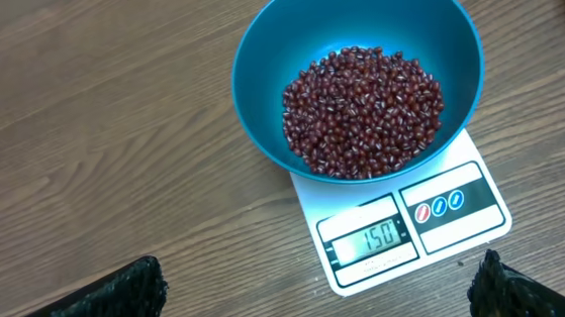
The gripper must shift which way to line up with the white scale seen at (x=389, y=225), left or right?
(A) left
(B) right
(B)
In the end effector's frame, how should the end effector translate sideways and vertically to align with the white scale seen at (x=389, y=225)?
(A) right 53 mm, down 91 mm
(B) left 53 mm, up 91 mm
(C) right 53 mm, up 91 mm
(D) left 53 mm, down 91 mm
(A)
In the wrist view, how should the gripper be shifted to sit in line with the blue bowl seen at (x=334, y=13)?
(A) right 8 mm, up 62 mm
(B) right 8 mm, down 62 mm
(A)
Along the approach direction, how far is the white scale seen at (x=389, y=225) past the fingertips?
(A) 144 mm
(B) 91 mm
(A)
